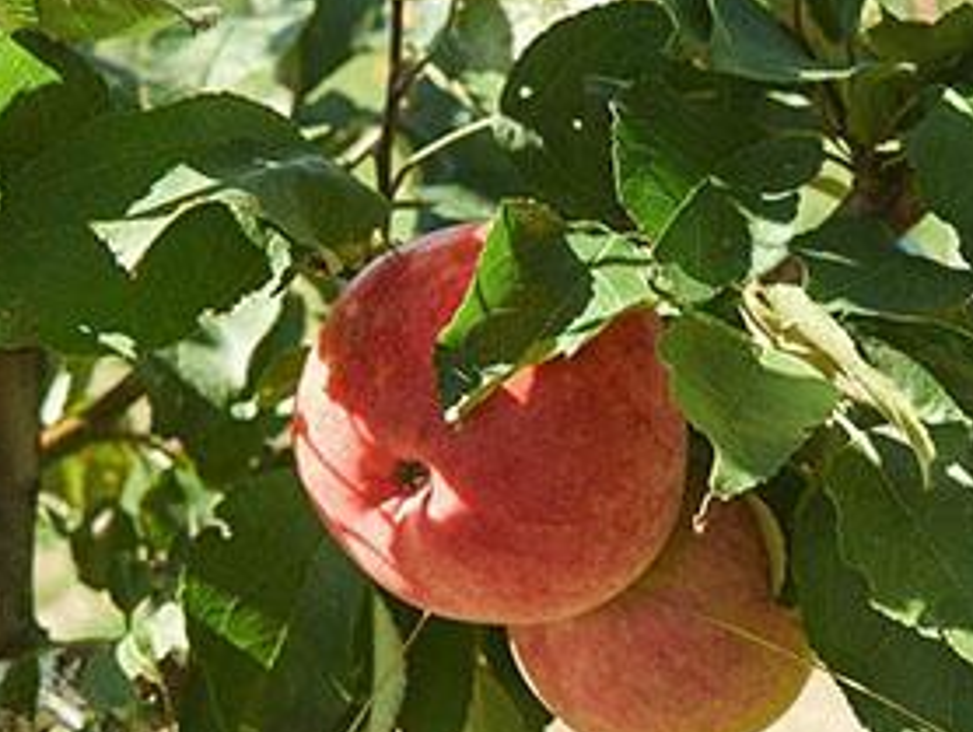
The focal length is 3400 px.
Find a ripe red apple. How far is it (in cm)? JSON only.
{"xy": [491, 467], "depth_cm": 75.7}
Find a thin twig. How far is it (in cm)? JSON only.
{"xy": [393, 5], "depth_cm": 79.1}
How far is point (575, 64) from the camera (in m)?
0.778
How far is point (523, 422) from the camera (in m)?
0.755
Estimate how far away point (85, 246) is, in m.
0.713
